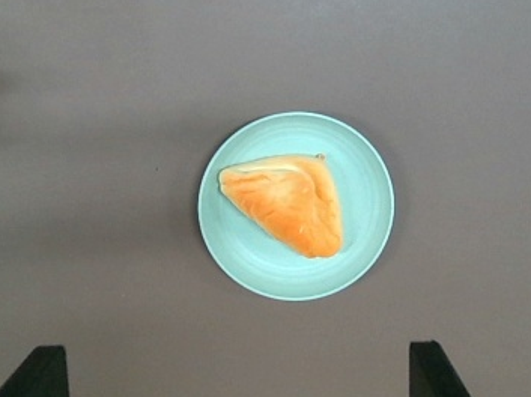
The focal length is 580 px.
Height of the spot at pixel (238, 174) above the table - 27mm
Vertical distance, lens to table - 596mm
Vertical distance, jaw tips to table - 451mm
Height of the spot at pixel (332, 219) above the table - 18mm
